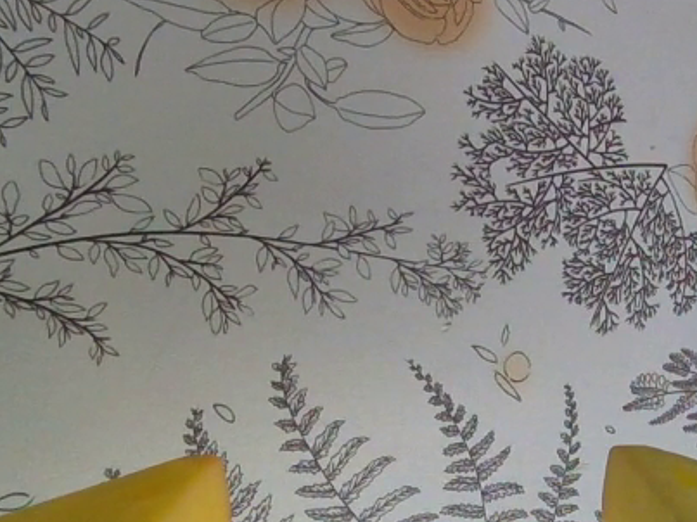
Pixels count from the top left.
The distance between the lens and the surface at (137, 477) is 88 mm.
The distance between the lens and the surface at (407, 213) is 148 mm.
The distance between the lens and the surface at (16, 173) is 123 mm.
